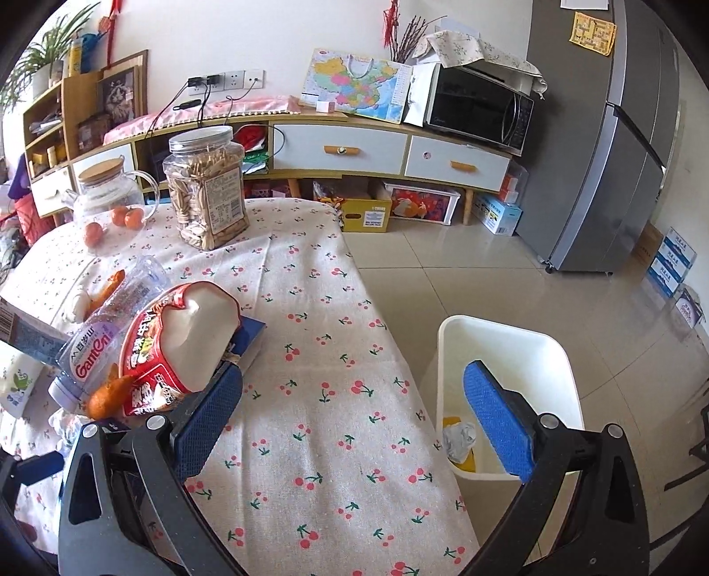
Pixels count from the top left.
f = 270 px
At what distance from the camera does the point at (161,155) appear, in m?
0.735 m.
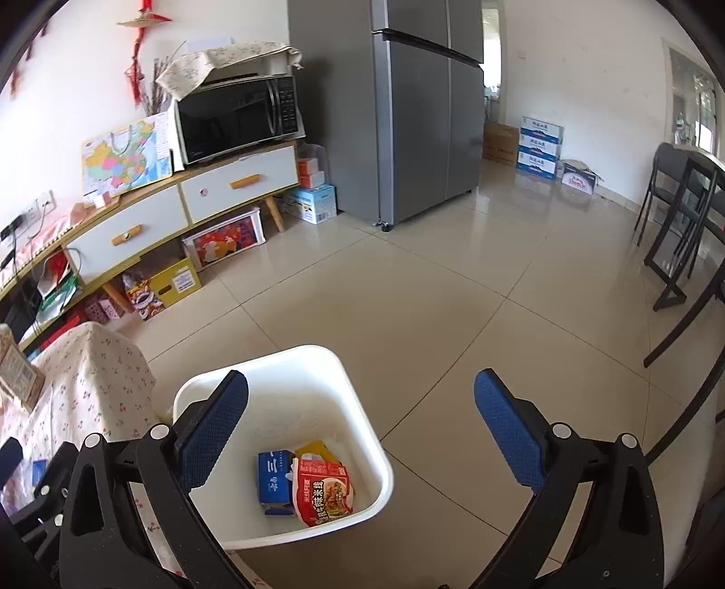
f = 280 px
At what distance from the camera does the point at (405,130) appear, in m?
0.890 m.
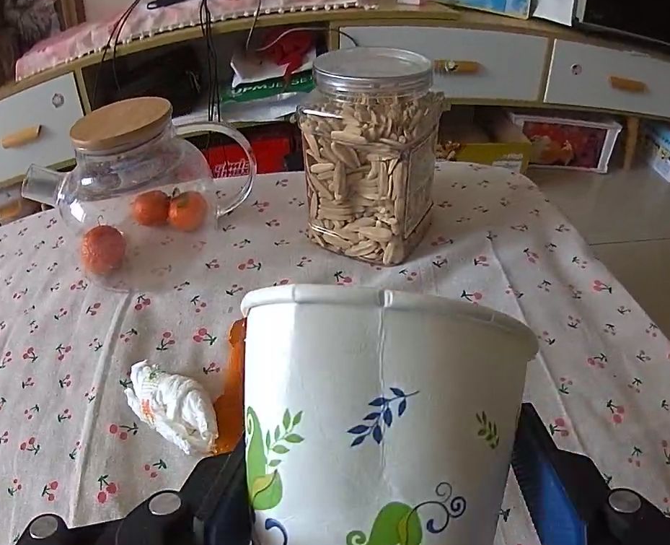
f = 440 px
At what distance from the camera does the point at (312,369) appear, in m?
0.080 m.
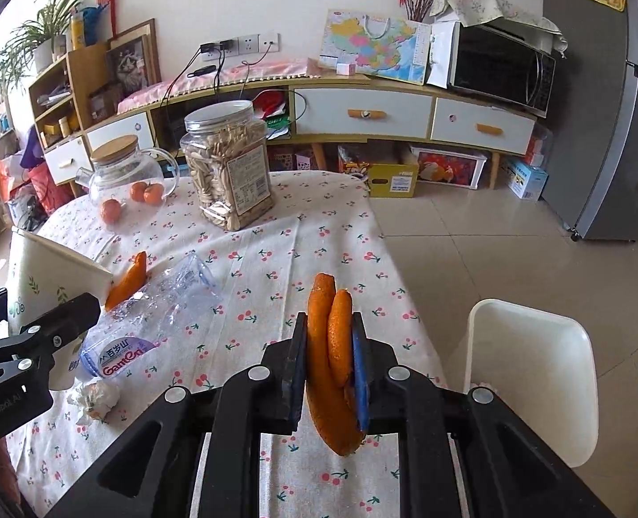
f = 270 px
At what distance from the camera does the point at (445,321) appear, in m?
0.591 m.
